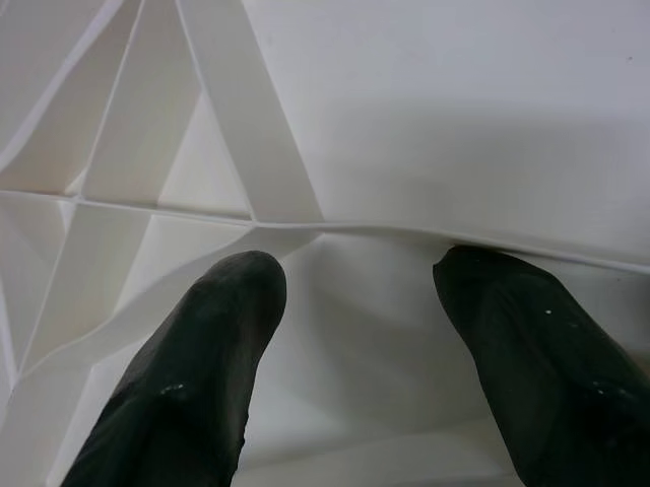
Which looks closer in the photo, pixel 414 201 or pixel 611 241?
pixel 611 241

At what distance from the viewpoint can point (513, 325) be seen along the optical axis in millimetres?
69

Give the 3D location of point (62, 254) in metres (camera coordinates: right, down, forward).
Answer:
(-0.102, 0.005, 0.154)

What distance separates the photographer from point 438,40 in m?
0.109

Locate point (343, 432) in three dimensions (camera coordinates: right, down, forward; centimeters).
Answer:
(0.3, 5.2, 11.3)

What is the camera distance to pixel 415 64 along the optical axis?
0.365ft

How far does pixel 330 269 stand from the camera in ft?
0.388

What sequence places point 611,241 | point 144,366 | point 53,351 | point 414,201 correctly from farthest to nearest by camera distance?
1. point 53,351
2. point 414,201
3. point 611,241
4. point 144,366

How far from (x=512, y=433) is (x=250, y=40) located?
0.130 meters

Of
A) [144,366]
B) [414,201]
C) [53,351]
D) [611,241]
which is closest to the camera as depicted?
[144,366]

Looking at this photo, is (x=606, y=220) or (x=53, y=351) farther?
(x=53, y=351)

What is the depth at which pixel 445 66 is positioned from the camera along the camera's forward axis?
10.8 centimetres

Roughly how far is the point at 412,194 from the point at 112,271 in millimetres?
122

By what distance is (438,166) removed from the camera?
0.104 m

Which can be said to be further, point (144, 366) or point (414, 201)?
point (414, 201)

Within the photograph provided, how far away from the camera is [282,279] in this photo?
0.338 feet

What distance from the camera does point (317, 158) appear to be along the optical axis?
12.2cm

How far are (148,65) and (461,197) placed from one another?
109 mm

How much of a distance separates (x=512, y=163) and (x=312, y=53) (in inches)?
2.71

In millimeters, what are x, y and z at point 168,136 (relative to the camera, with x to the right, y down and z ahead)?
(-60, -38, 150)

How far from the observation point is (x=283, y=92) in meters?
0.129
